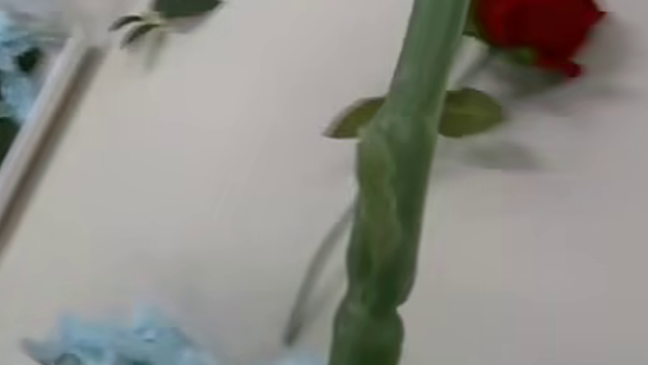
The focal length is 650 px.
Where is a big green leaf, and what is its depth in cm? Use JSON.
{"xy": [466, 110], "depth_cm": 40.0}
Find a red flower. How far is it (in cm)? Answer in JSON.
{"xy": [543, 0], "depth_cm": 36.5}
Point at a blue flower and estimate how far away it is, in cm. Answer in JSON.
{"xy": [150, 355], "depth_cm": 46.1}
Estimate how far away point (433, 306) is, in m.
0.40
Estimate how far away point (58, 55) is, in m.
0.90
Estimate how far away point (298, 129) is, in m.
0.55
